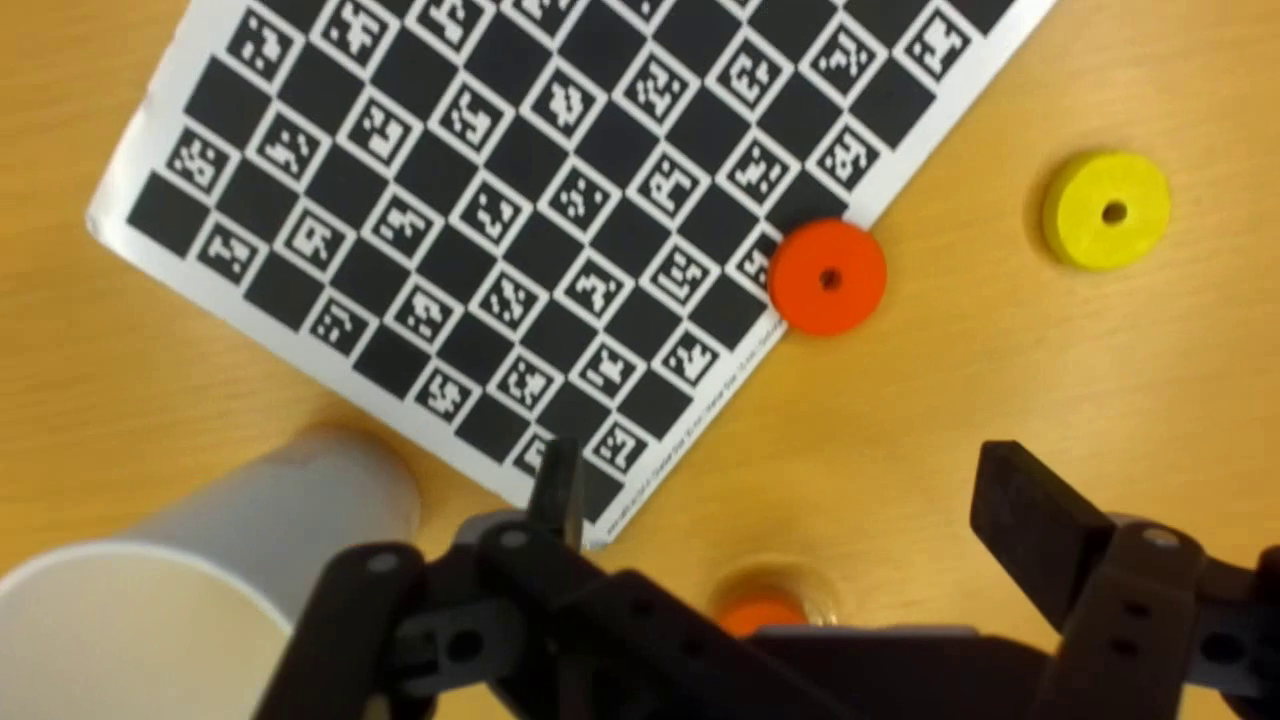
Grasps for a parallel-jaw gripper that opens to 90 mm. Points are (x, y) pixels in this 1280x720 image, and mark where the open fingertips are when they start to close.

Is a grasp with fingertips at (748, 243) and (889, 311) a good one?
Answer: Yes

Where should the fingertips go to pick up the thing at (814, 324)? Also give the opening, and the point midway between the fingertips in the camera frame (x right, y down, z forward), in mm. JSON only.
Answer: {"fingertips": [[762, 344], [882, 199]], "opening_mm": 59, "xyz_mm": [57, -29, 237]}

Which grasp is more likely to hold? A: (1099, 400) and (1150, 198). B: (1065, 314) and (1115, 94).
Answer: B

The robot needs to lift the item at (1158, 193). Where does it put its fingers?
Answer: [[1069, 298], [1135, 118]]

